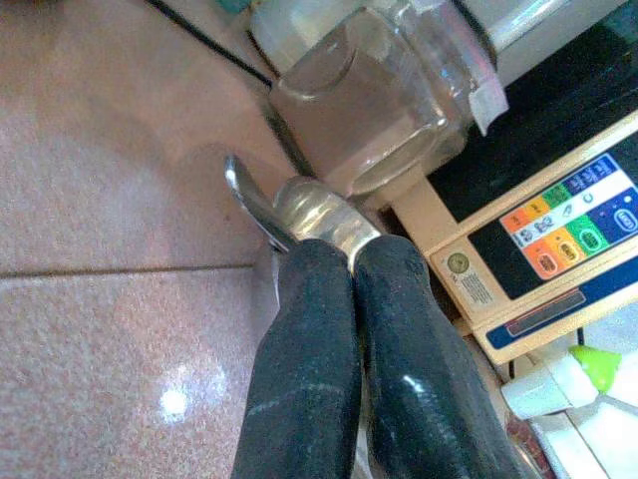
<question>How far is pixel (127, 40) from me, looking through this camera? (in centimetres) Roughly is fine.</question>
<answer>21 cm.</answer>
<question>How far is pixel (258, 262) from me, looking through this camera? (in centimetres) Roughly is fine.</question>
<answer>18 cm.</answer>
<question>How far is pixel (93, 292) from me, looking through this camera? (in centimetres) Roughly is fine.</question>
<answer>11 cm.</answer>
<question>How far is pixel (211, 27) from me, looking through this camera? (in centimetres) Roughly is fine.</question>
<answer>33 cm.</answer>
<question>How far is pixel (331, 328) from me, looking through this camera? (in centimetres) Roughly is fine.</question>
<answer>6 cm.</answer>
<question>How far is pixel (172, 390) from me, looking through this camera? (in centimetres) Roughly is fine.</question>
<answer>11 cm.</answer>
